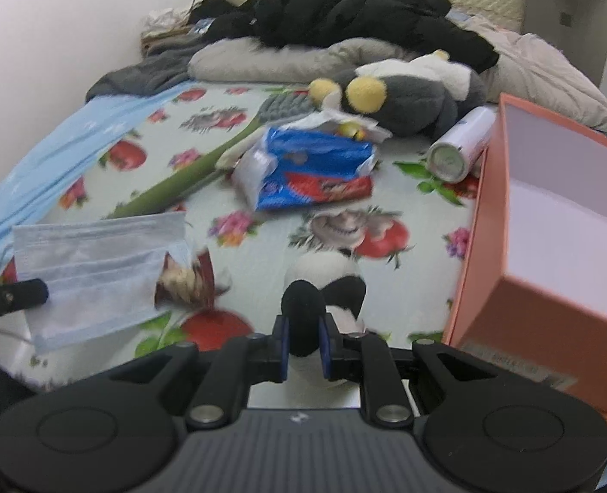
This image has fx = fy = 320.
The distance from the camera to the point at (362, 206) is 0.354 meters.
Looking at the point at (265, 34) and the point at (333, 164), the one further back is the point at (265, 34).
Between the point at (542, 172) and the point at (330, 7), the object deeper in the scene is the point at (330, 7).
The real-world distance between the point at (204, 171) and the point at (231, 347) is approximately 0.335 meters.
Seen from the camera, the point at (231, 347) lies at a depth of 0.095 meters.
